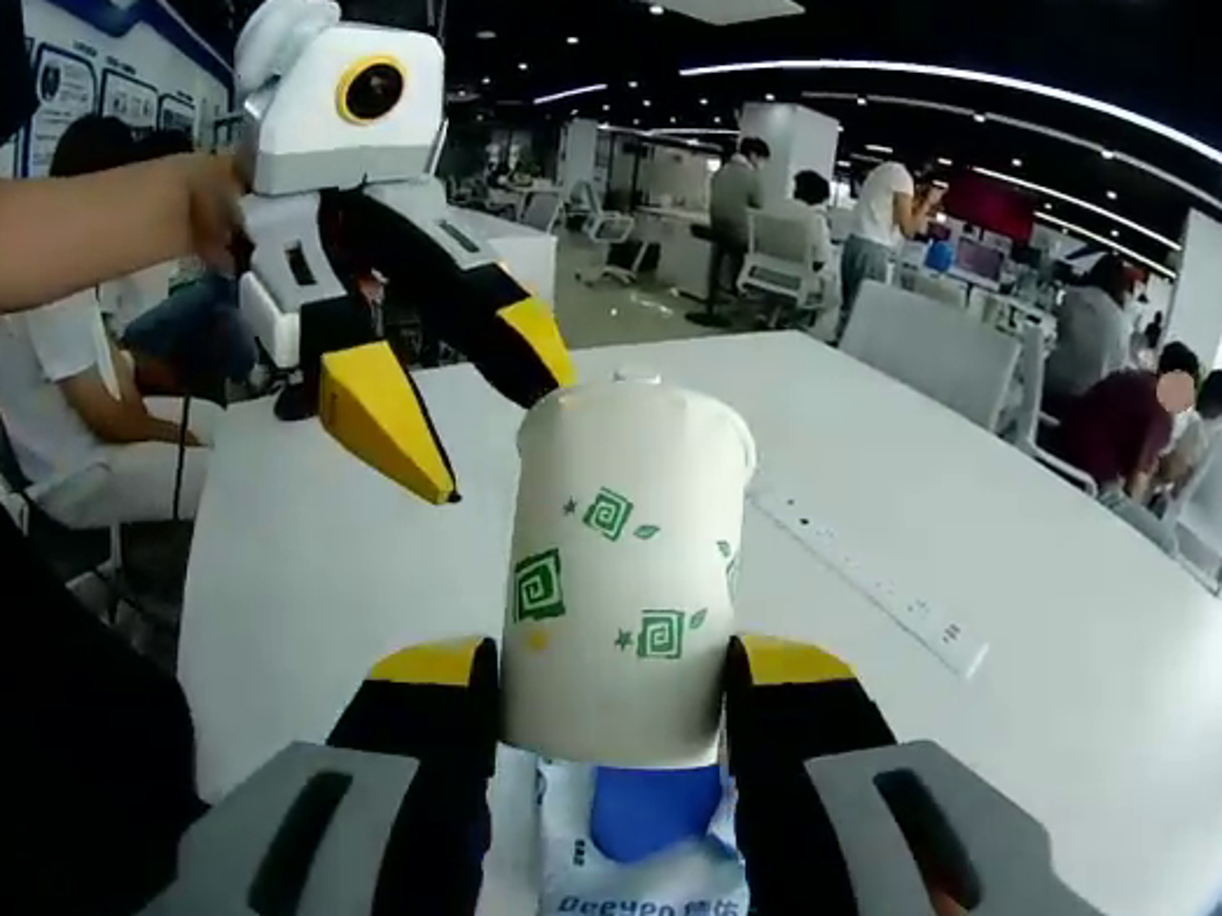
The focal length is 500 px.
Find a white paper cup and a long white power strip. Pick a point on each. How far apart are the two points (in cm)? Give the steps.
White paper cup: pixel (639, 468), depth ≈ 10.5 cm
Long white power strip: pixel (924, 620), depth ≈ 37.7 cm
Difference across the image ≈ 36.8 cm
Depth difference = 37.7 − 10.5 = 27.2 cm
Distance = √(difference across the image² + depth difference²) = √(36.8² + 27.2²) = 45.8 cm
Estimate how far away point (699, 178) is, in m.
5.159
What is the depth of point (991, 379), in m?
0.918
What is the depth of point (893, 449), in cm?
67.8
